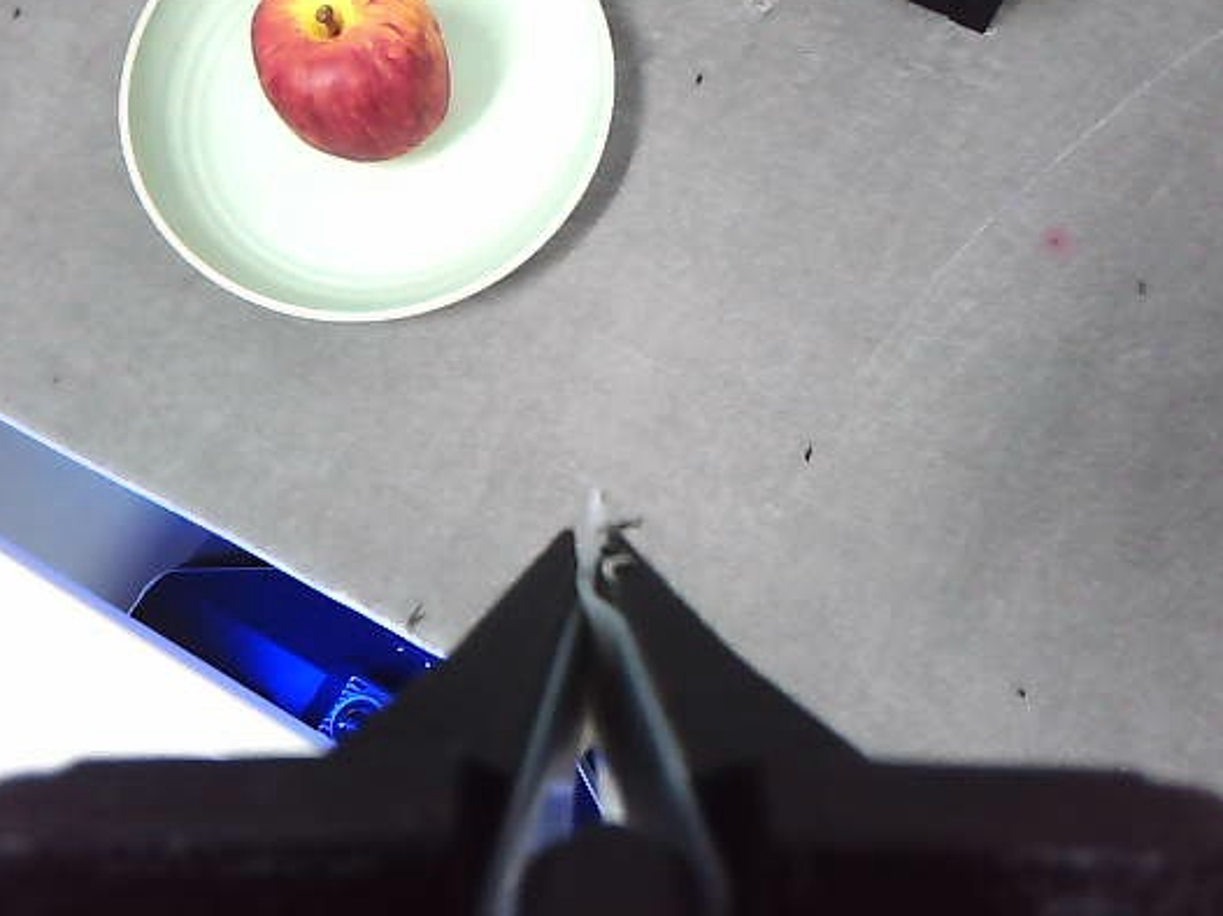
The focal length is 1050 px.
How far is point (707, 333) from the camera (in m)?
0.419
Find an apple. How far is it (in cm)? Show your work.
Pixel: (349, 45)
Opposite edges: (263, 90), (439, 31)
Apparent span = sqrt((439 - 263)**2 + (90 - 31)**2) = 186 px
Physical span ~ 6.8 cm
Distance from the camera = focal length * physical span / apparent span = 1050 * 6.8 / 186 = 38.4 cm
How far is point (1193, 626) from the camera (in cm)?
38.6
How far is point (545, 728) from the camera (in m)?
0.093
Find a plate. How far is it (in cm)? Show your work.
Pixel: (319, 235)
Opposite edges: (119, 94), (612, 94)
Apparent span = 612 - 119 = 493 px
Physical span ~ 19.7 cm
Distance from the camera = focal length * physical span / apparent span = 1050 * 19.7 / 493 = 42.0 cm
